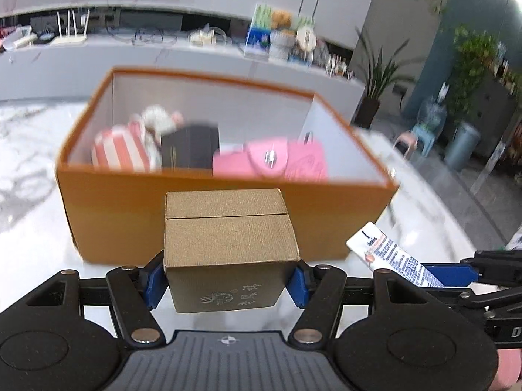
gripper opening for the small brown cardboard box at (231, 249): 55 mm
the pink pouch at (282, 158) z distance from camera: 235 mm
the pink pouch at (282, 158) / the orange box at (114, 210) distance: 144 mm
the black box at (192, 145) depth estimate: 240 mm
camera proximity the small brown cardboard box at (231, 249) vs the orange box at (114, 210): The small brown cardboard box
